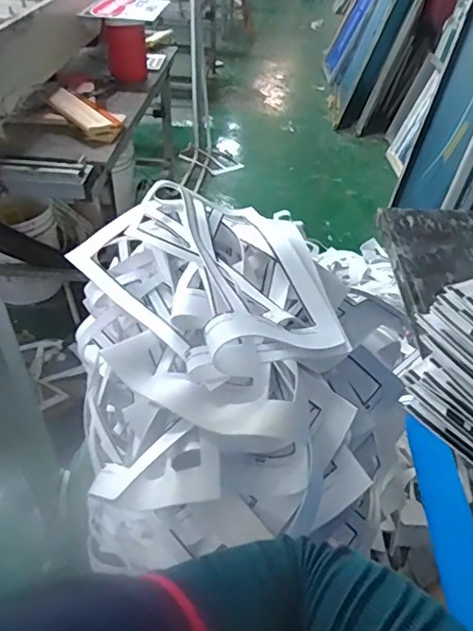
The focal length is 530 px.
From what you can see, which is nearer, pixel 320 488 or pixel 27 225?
pixel 320 488

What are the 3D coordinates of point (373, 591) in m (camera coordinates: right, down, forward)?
(0.060, 0.119, 0.231)

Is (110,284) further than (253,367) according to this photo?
Yes

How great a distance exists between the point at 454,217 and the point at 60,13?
1.487 metres

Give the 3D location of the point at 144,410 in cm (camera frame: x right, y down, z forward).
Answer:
(-9.4, 9.7, 56.2)

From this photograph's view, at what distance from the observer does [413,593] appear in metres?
0.230

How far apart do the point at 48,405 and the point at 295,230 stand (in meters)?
1.378

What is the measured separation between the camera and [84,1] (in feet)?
5.904

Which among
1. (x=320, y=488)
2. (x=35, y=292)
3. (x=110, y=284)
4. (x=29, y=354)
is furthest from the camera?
(x=35, y=292)

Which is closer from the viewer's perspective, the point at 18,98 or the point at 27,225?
the point at 18,98

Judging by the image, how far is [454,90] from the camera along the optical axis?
204.1cm

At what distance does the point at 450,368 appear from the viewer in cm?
36.0

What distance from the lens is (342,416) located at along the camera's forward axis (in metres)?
0.517

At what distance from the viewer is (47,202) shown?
1.960m

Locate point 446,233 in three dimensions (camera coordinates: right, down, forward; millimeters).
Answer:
(233, -91, 563)

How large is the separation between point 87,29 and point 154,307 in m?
1.645

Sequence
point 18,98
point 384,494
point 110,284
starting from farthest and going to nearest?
point 18,98 → point 384,494 → point 110,284

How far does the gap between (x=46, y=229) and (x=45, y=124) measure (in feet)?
1.781

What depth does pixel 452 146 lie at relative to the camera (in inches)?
80.64

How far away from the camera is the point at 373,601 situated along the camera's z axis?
0.226 metres

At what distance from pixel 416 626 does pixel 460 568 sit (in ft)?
0.788

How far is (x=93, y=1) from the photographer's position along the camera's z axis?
1.866 meters

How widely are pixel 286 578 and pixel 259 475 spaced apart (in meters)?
0.268
